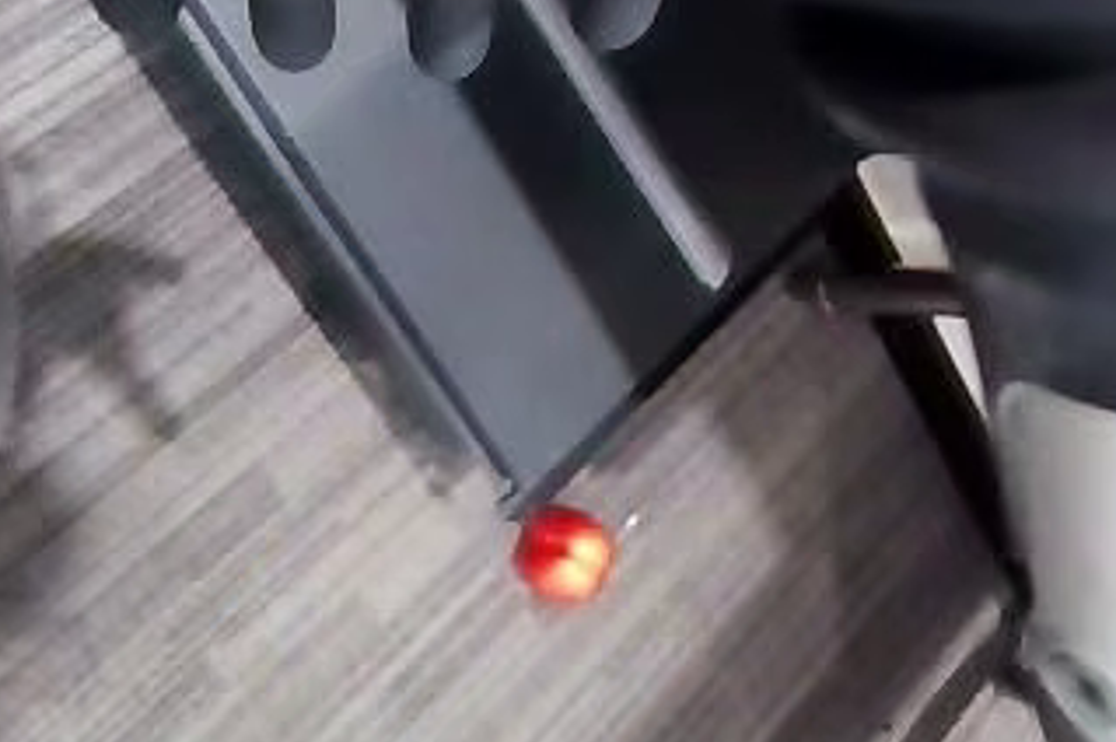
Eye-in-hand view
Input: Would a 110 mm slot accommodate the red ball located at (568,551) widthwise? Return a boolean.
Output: True
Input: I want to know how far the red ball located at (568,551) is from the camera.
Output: 24.6 in.
